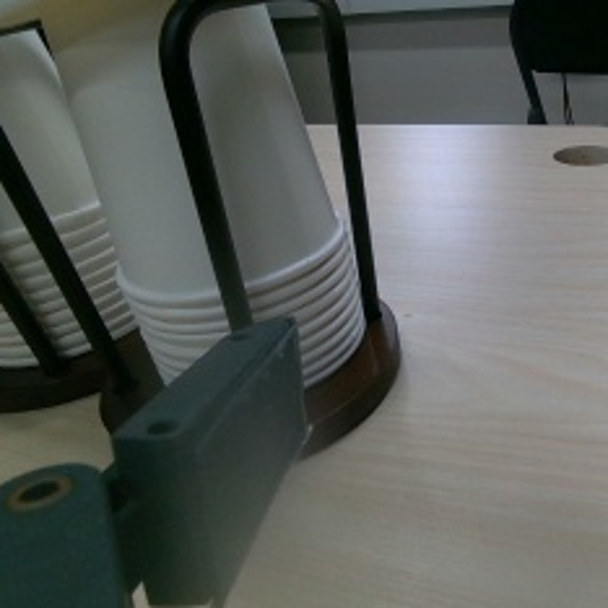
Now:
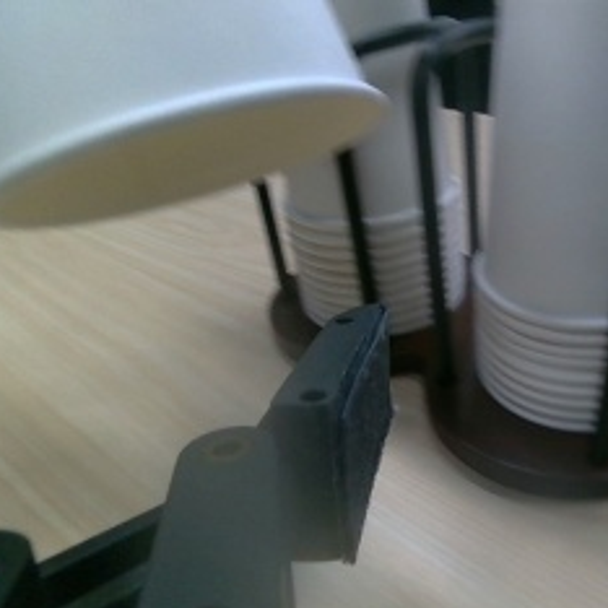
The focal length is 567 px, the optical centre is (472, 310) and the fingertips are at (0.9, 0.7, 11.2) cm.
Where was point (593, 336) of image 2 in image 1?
[223, 306]
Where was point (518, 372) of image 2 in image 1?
[173, 359]
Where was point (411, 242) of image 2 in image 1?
[38, 258]
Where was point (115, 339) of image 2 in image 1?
out of view
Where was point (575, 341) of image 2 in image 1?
[207, 314]
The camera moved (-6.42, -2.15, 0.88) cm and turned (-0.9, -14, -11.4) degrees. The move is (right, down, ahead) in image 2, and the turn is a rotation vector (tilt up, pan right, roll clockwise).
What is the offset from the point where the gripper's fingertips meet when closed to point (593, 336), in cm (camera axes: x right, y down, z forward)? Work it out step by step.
Same point in image 1: (223, 306)
Lens distortion: small
With the camera's turn undone = (223, 306) rotated by (0.9, 14, 11.4) degrees = (380, 265)
Parallax in x = 380 - 593 = -213 px
Pixels from centre = 380 - 472 = -92 px
Depth = (focal length * move right - pixels from centre * move ahead) / parallax = (567 * (-6.42) - (-92) * 0.88) / (-213) = (-3640.14 - (-80.96)) / (-213) = -3559.18 / (-213) = 16.7 cm
Right of the camera = (x - centre x) * depth / focal length = (593 - 472) * 16.7 / 567 = 3.6 cm
Down from the camera = (y - centre y) * depth / focal length = (336 - 310) * 16.7 / 567 = 0.8 cm
From the fingertips = (right, down, depth) - fingertips = (3.6, 0.8, 16.7) - (0.9, 0.7, 11.2) = (2.7, 0.1, 5.5) cm
Would the fingertips close on that exact spot? no
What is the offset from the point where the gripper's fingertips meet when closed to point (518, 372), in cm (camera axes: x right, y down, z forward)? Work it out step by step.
Same point in image 1: (173, 359)
Lens distortion: small
With the camera's turn undone = (173, 359) rotated by (0.9, 14, 11.4) degrees = (330, 304)
Parallax in x = 330 - 518 = -188 px
Pixels from centre = 330 - 472 = -142 px
Depth = (focal length * move right - pixels from centre * move ahead) / parallax = (567 * (-6.42) - (-142) * 0.88) / (-188) = (-3640.14 - (-124.96)) / (-188) = -3515.18 / (-188) = 18.7 cm
Right of the camera = (x - centre x) * depth / focal length = (518 - 472) * 18.7 / 567 = 1.5 cm
Down from the camera = (y - centre y) * depth / focal length = (372 - 310) * 18.7 / 567 = 2.0 cm
From the fingertips = (right, down, depth) - fingertips = (1.5, 2.0, 18.7) - (0.9, 0.7, 11.2) = (0.6, 1.3, 7.5) cm
Would the fingertips close on that exact spot? no
